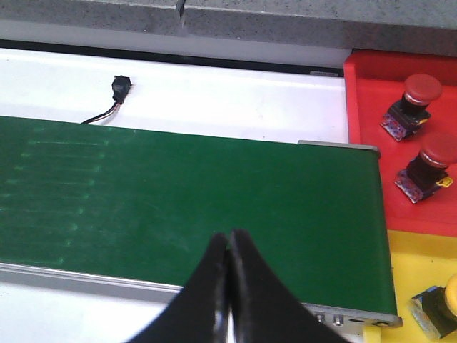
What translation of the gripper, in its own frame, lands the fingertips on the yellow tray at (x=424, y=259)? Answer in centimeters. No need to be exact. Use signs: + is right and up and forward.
19, -14, 19
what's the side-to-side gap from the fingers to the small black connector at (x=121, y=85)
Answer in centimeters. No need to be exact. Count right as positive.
-15
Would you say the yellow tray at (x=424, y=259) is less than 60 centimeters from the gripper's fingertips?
Yes
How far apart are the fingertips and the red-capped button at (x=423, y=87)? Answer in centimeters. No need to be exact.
34
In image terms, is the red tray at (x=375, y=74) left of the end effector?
No
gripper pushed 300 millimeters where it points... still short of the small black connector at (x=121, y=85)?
Yes
